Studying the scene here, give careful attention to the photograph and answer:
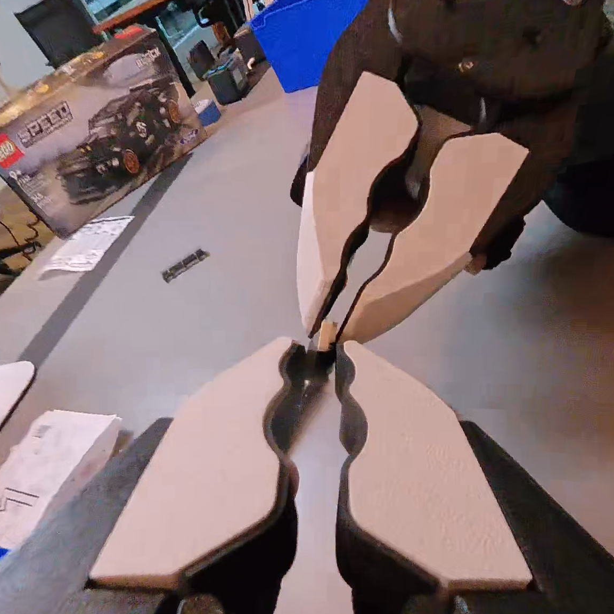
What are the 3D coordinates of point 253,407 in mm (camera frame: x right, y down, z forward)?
(-12, 24, 94)

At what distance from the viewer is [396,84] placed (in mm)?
165

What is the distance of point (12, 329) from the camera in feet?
1.617

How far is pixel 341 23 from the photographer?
0.641m

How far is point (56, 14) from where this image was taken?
3621 mm

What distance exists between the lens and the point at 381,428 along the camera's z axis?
0.087 m

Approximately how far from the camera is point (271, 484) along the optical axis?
7.3cm

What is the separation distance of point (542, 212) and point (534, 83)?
6.59 inches

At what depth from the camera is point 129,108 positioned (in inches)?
24.81

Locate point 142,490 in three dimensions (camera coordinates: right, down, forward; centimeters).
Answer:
(-2.9, 3.3, 7.2)

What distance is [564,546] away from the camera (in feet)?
0.200

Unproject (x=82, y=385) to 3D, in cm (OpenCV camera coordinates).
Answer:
(-18.9, 7.2, 36.2)

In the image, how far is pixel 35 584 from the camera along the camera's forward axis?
5.6 centimetres
